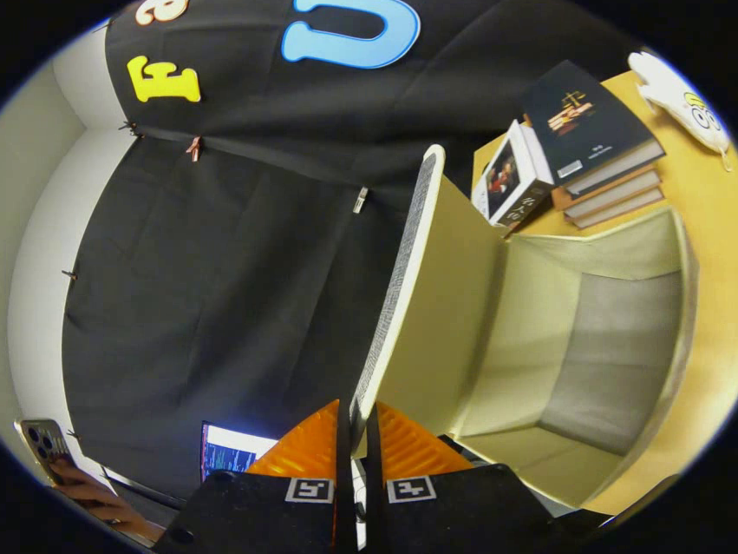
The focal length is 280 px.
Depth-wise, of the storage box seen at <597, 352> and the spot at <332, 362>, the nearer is the storage box seen at <597, 352>.
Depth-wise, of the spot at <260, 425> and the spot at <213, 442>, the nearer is the spot at <213, 442>.
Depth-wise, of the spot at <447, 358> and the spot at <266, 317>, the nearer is the spot at <447, 358>.
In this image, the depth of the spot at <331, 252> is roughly 104.7 cm.
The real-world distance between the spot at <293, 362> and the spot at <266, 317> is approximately 20.6 cm.
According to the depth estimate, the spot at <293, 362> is 93.6 cm from the camera.
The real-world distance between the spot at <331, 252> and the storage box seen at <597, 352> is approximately 91.7 cm.
